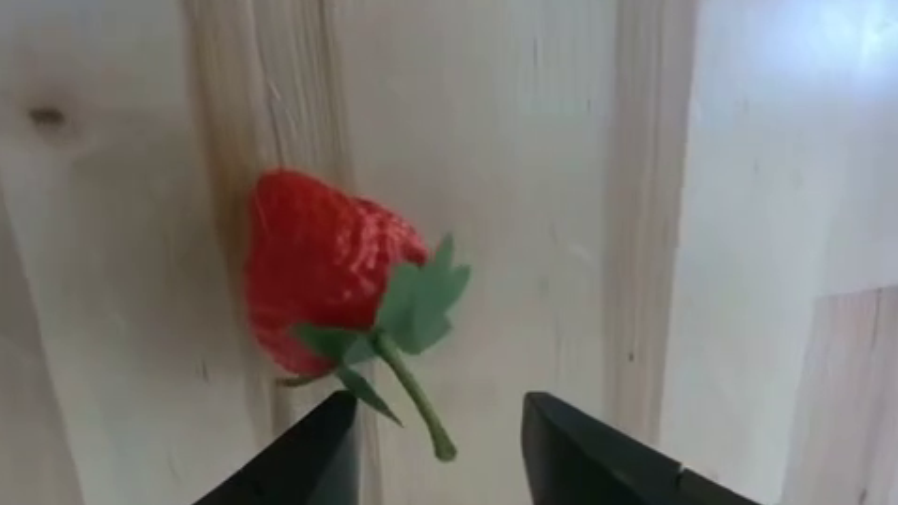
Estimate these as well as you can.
In the plane perpendicular to the gripper's axis, the tool must move to align with the small red strawberry by 1.8 centimetres to the left and 2.2 centimetres up.
The small red strawberry lies at roughly 10.5 centimetres from the camera.
